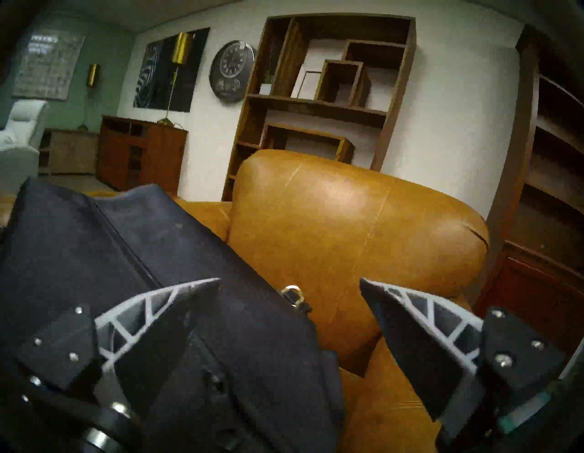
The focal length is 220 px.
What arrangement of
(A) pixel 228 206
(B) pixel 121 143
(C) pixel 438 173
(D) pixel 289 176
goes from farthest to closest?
(B) pixel 121 143 → (C) pixel 438 173 → (A) pixel 228 206 → (D) pixel 289 176

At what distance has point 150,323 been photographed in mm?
67

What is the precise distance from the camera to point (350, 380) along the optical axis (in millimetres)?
435

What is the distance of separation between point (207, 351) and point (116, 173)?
326.6cm

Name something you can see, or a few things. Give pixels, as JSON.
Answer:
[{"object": "small metal ring", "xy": [292, 295]}]

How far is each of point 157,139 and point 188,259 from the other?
2.52m

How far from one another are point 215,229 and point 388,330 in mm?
658

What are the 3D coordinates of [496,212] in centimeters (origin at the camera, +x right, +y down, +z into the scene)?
(117.7, -5.0, 108.1)

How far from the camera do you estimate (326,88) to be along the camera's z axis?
1451 mm

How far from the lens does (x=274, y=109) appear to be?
184.2 cm

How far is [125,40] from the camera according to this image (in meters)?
3.01

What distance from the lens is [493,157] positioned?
1.16 meters

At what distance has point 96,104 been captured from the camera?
121.96 inches

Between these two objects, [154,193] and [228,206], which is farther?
[228,206]

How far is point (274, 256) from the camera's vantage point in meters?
0.59

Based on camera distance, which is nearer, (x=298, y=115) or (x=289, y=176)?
(x=289, y=176)

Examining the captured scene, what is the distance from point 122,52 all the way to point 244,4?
2762 millimetres

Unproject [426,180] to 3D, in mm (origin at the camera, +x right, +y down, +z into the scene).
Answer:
(906, -272, 1383)
